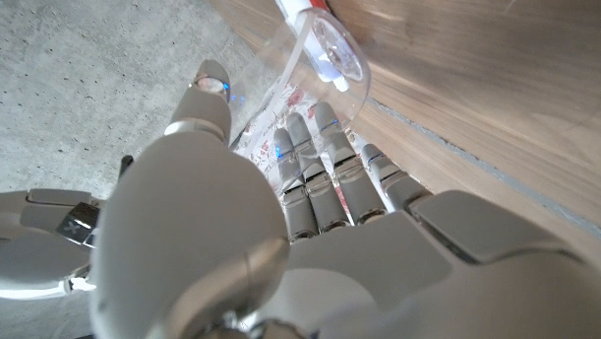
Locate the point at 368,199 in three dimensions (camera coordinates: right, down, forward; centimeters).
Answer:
(3.4, 1.4, 10.9)

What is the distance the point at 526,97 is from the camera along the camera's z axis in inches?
4.45

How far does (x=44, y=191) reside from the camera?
0.21m

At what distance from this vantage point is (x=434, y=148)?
0.26 meters

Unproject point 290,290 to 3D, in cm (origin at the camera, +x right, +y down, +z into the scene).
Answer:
(-0.3, 2.9, 5.7)

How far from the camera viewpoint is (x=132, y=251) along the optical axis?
41 millimetres

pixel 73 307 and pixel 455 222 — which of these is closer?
pixel 455 222

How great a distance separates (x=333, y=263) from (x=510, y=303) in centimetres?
3.7

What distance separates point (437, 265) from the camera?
5.4cm

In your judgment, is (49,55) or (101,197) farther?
(101,197)

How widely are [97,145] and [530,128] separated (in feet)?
3.09

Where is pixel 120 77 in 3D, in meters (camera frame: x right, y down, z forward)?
(-0.512, -0.239, 0.621)

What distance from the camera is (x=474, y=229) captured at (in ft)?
0.20

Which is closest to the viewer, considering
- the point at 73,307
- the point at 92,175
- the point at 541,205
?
the point at 541,205

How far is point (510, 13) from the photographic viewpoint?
89 millimetres

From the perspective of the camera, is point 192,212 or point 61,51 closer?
point 192,212

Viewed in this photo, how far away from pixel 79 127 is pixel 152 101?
0.669 feet

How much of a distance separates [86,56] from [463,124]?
0.81 meters

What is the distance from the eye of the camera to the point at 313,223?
11.3 centimetres

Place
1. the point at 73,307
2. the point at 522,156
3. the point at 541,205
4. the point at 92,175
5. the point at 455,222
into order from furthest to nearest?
the point at 73,307
the point at 92,175
the point at 541,205
the point at 522,156
the point at 455,222

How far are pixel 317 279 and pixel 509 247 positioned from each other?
47mm

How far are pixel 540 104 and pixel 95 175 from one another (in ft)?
3.29

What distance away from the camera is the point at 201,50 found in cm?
69.9
